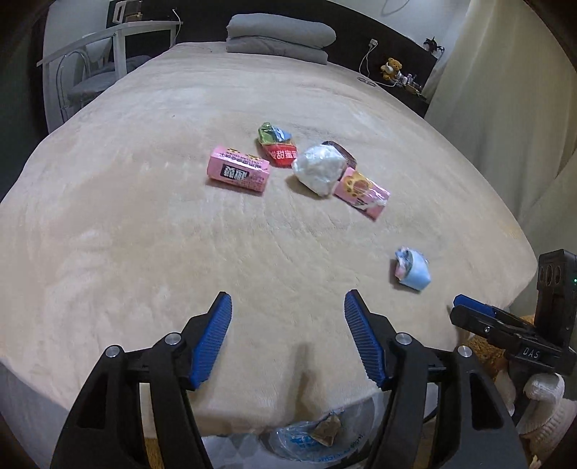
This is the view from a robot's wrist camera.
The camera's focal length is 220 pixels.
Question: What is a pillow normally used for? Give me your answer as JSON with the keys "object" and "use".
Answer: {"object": "pillow", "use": "supporting the head while sleeping or resting"}

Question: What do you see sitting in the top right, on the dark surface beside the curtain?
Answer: It is a small brown teddy bear.

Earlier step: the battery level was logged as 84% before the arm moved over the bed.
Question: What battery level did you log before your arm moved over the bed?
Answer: The battery level I logged was 84%.

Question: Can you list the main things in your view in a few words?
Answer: Bed, pillows, pink boxes, small packets, chair, curtain, teddy bear

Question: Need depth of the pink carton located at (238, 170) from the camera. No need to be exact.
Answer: Around 212 millimeters.

